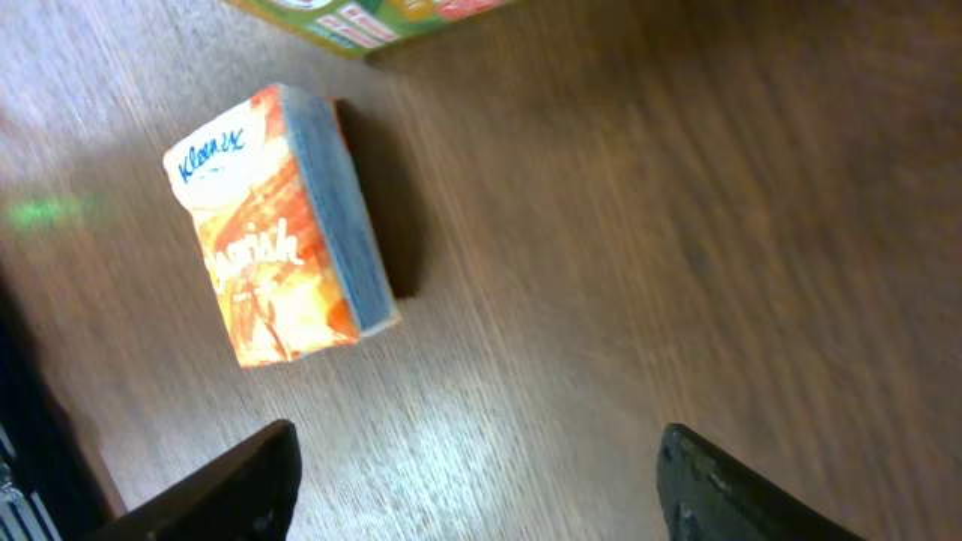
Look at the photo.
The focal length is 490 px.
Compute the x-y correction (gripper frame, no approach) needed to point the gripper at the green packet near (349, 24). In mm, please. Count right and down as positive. [-32, -76]
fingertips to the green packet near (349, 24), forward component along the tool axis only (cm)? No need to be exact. 6
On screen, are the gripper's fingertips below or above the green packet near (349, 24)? below
